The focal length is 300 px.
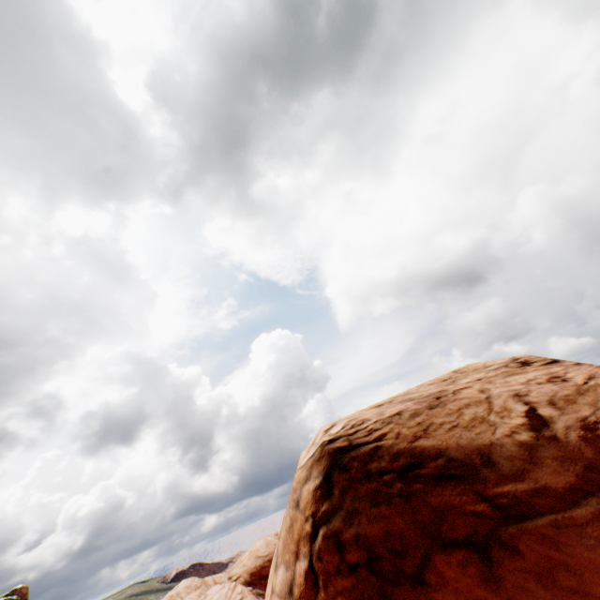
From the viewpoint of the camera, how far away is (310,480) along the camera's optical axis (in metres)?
5.42

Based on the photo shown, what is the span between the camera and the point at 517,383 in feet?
24.1

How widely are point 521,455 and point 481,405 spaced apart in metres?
1.75

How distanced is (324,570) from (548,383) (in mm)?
6191

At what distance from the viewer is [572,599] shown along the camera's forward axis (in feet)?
10.8

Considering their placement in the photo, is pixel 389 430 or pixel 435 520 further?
pixel 389 430

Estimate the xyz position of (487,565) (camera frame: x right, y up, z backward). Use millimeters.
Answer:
(2319, -3279, -3701)

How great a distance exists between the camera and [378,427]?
240 inches

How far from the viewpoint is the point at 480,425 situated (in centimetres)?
560

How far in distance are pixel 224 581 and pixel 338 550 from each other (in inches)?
1234

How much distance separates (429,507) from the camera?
433cm

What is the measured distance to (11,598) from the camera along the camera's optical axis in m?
74.8

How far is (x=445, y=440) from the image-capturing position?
525 centimetres

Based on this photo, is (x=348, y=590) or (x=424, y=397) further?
(x=424, y=397)

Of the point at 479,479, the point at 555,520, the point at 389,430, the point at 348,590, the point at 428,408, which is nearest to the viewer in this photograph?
the point at 555,520

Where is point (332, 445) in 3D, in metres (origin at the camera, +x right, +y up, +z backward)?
(0.61, -2.74, -5.63)

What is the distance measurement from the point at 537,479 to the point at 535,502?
39cm

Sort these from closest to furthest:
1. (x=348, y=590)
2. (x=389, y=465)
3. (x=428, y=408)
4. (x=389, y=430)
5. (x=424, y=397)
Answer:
(x=348, y=590), (x=389, y=465), (x=389, y=430), (x=428, y=408), (x=424, y=397)

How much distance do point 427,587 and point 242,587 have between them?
19.1 metres

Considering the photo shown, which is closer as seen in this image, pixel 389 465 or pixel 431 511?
pixel 431 511

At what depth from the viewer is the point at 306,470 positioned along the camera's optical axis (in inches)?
222

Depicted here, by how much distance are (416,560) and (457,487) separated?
44.9 inches

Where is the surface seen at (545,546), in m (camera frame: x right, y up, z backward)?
(2.98, -2.99, -3.64)
